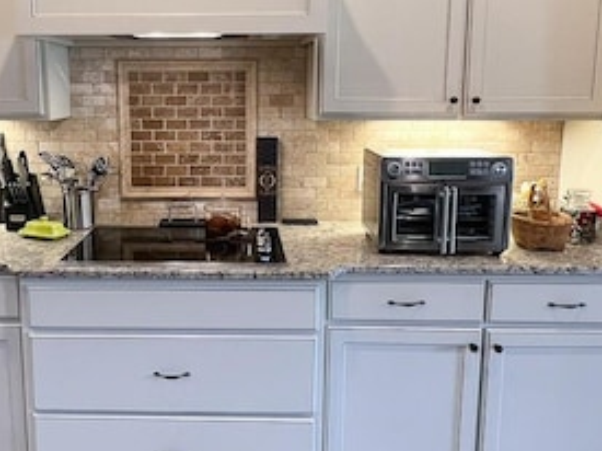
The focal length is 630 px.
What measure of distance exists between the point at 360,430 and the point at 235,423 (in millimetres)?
449

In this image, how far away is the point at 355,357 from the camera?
7.44 feet

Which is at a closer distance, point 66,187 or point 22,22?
point 22,22

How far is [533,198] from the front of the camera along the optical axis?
2.59 m

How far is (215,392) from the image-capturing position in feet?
7.13

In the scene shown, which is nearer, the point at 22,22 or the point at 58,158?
the point at 22,22

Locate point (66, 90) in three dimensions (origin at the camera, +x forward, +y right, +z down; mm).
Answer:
(2531, -1003, -574)

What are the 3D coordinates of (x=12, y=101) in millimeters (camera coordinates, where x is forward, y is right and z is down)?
(2236, -1103, -470)

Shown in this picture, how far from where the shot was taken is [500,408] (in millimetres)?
2342

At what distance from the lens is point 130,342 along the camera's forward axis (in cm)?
211

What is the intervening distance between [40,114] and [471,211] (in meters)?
1.62

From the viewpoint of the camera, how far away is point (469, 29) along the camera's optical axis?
2.32 metres

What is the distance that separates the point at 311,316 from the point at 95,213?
115 centimetres

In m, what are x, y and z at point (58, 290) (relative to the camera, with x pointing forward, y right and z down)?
(2.05, -0.82, 0.21)

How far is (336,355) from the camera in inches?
88.7

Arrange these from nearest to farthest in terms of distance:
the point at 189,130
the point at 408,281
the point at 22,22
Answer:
the point at 22,22
the point at 408,281
the point at 189,130

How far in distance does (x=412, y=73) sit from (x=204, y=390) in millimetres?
1354

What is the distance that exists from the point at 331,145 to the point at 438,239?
684 mm

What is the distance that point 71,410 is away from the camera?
2148mm

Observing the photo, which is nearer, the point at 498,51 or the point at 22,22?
the point at 22,22

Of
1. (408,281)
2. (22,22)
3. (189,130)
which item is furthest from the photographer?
(189,130)

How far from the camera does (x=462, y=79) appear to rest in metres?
2.36

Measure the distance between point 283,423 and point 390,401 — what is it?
1.27 ft
